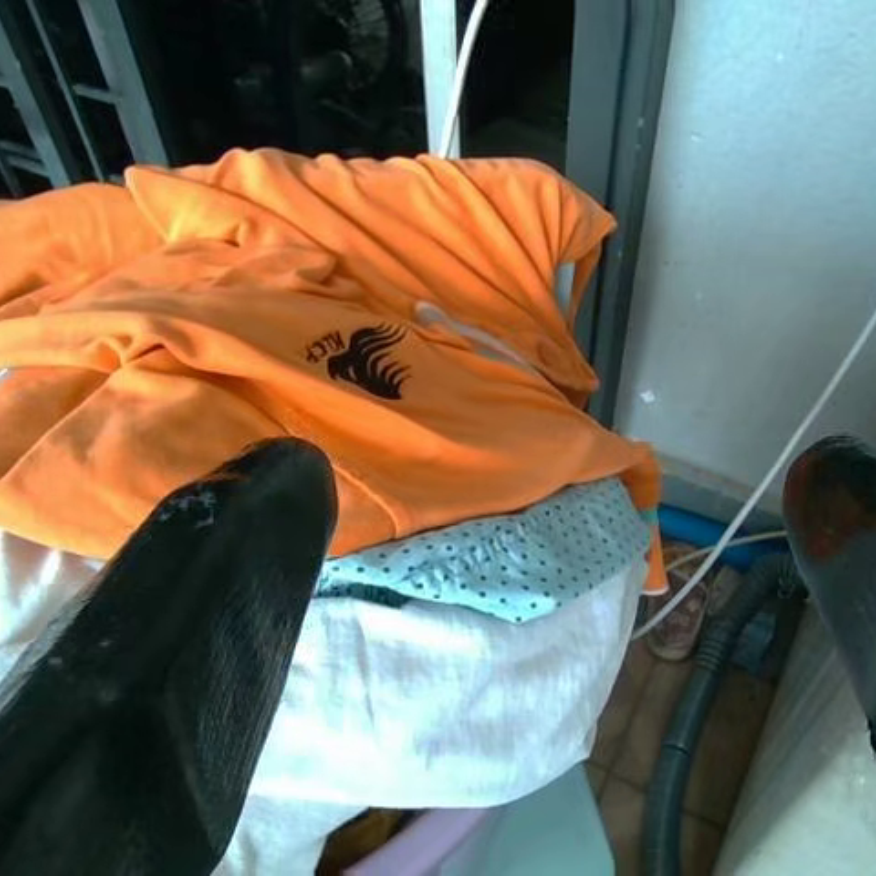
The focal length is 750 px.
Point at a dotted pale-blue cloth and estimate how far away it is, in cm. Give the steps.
Pixel: (497, 557)
Opposite edges: (471, 521), (500, 619)
Size in the image = √((500 - 471)² + (619 - 521)²) = 102 px
Actual size ≈ 3.1 cm
Depth = focal length × actual size / size in the image = 750 × 3.1 / 102 = 22.8 cm
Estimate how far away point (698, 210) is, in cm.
79.9
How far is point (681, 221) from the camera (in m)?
0.815
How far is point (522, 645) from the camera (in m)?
0.226
